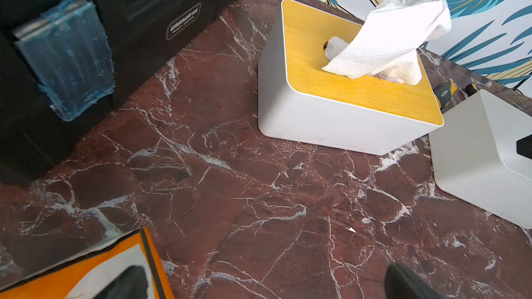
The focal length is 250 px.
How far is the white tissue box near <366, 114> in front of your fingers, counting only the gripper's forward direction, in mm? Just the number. 189
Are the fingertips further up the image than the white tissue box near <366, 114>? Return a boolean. false
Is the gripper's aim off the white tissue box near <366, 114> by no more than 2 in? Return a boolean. false
